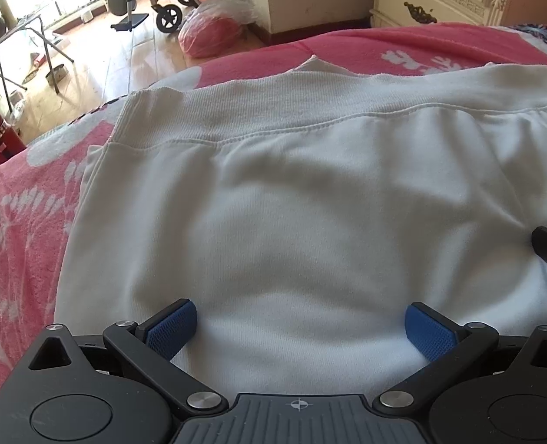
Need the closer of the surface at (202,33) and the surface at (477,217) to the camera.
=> surface at (477,217)
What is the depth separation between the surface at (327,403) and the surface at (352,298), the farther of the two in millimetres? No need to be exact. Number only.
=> 81
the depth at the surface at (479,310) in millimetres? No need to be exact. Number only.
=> 133
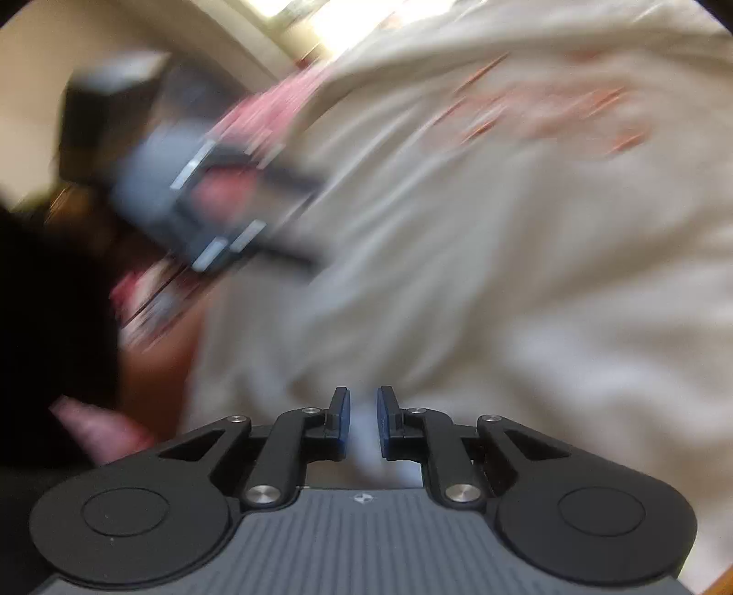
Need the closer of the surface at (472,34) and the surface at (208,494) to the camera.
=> surface at (208,494)
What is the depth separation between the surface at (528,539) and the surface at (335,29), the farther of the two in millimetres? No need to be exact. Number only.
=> 1620
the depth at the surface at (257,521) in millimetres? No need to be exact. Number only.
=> 49
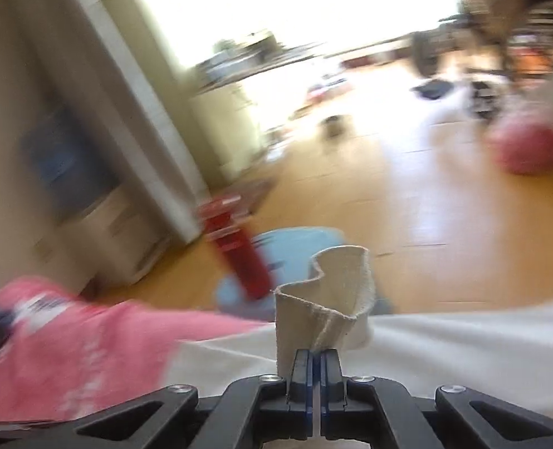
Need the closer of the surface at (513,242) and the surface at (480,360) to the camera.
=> surface at (480,360)
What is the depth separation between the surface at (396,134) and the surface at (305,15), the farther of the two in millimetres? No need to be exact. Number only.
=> 946
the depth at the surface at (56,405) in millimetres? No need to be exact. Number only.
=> 425
